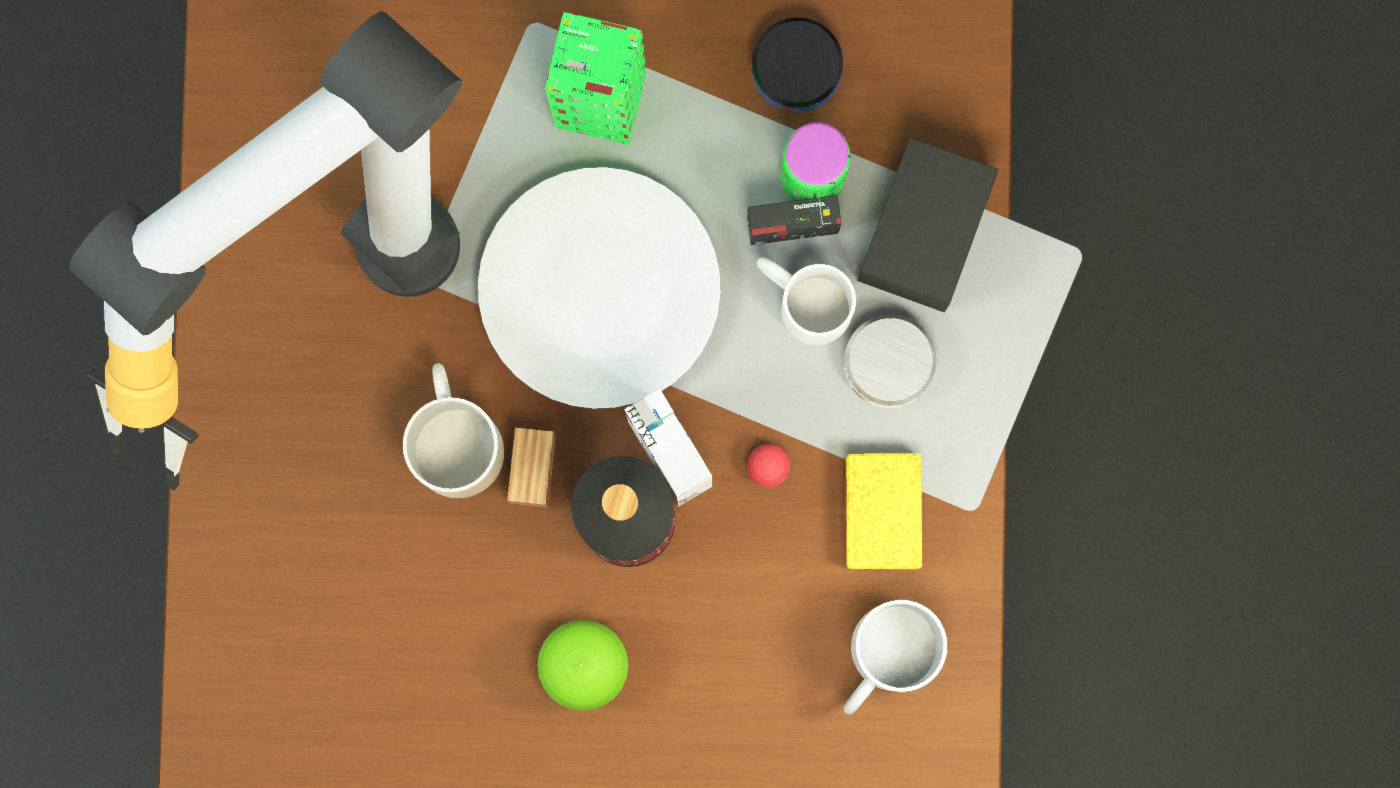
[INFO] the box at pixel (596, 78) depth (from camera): 3.04 m
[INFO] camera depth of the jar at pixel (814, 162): 3.12 m
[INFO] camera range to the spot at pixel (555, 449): 3.24 m
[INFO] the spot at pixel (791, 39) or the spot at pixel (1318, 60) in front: The spot at pixel (791, 39)
